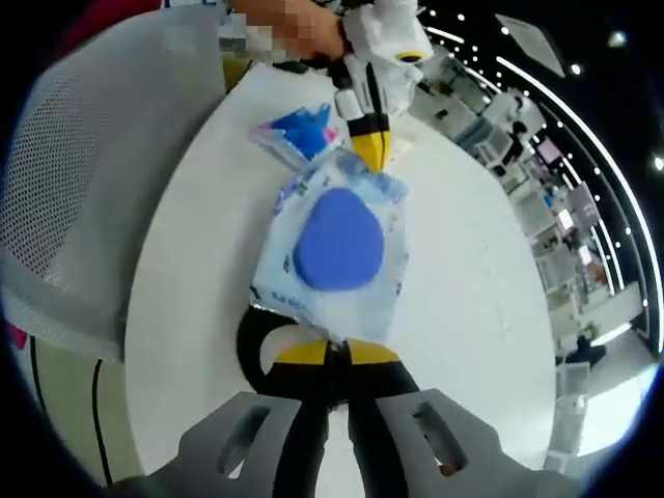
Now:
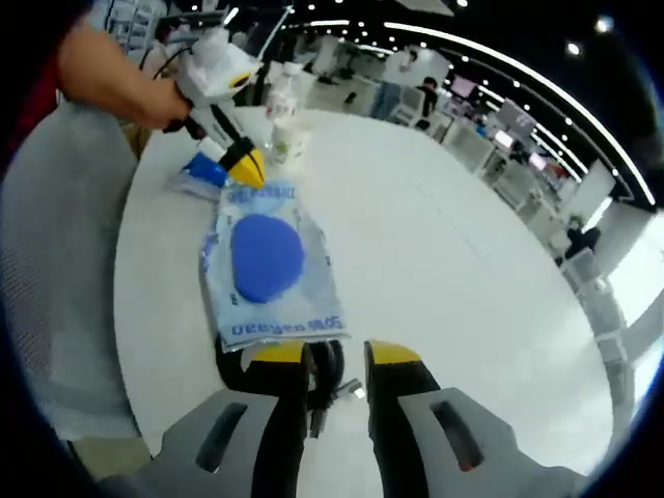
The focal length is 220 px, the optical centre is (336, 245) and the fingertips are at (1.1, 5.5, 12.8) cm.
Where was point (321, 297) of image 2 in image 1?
[374, 318]
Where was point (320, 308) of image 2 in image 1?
[368, 328]
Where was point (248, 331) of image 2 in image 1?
[291, 304]
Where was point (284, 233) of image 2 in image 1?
[372, 233]
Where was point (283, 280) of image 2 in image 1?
[346, 281]
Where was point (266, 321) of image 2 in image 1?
[310, 308]
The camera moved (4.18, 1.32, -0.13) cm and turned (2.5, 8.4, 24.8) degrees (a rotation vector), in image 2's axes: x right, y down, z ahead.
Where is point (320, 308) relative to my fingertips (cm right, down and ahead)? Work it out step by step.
Same point in image 1: (368, 328)
Lens distortion: too large to triangulate
Depth by eye ≈ 18.9 cm
Right of the camera ≈ -1.4 cm
Down from the camera ≈ 5.6 cm
Offset = (right, down, depth) - fingertips = (-1.4, 5.6, 18.9) - (1.1, 5.5, 12.8) = (-2.5, 0.1, 6.1) cm
If I closed now, would that point be between the fingertips? no
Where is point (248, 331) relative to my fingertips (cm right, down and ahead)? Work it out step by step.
Same point in image 1: (291, 304)
Lens distortion: too large to triangulate
Depth by eye ≈ 16.1 cm
Right of the camera ≈ -7.2 cm
Down from the camera ≈ 7.1 cm
Offset = (right, down, depth) - fingertips = (-7.2, 7.1, 16.1) - (1.1, 5.5, 12.8) = (-8.3, 1.6, 3.3) cm
If I closed now, would that point be between the fingertips? no
